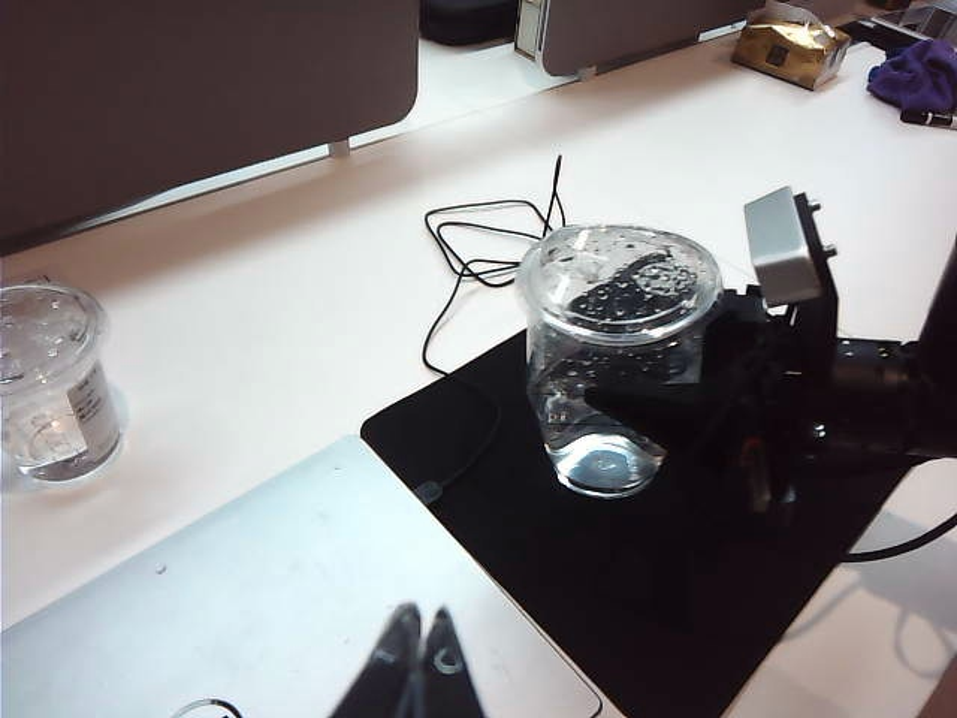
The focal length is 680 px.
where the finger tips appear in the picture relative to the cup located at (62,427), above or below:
below
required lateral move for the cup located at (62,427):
left
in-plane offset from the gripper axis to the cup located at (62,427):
left: 24 cm; down: 15 cm
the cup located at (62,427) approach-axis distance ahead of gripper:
26 cm
